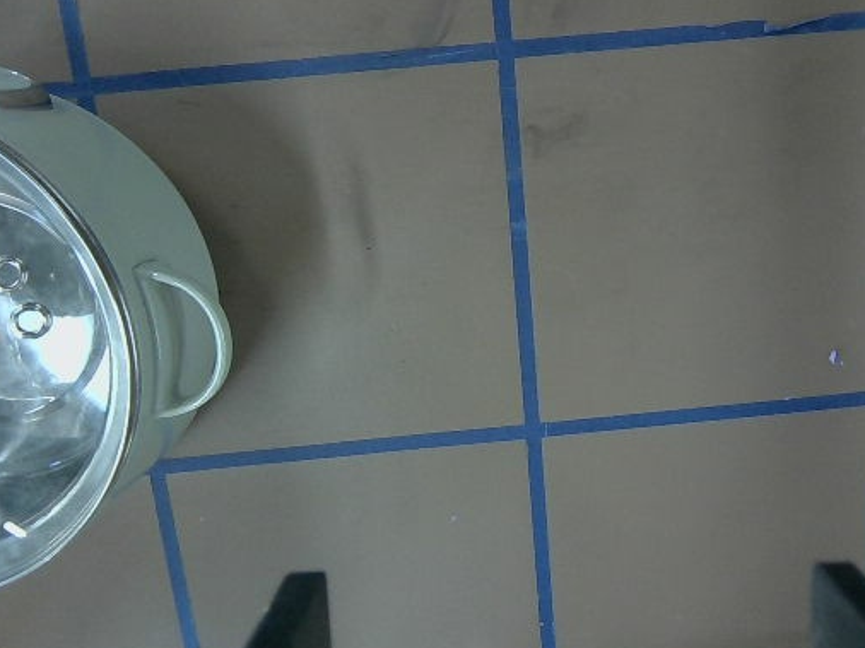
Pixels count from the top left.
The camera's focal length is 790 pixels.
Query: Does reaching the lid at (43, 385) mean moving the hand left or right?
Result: Left!
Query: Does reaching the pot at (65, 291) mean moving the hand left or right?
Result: Left!
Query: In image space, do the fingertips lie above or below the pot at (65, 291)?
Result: The fingertips appear below the pot at (65, 291) in the picture.
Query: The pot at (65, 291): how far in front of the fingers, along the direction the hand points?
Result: 271 millimeters in the pointing direction.
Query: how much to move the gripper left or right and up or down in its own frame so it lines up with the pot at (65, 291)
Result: It's 250 millimeters left and 33 millimeters up in the gripper's frame.
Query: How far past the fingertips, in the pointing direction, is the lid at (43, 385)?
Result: 258 millimeters forward.
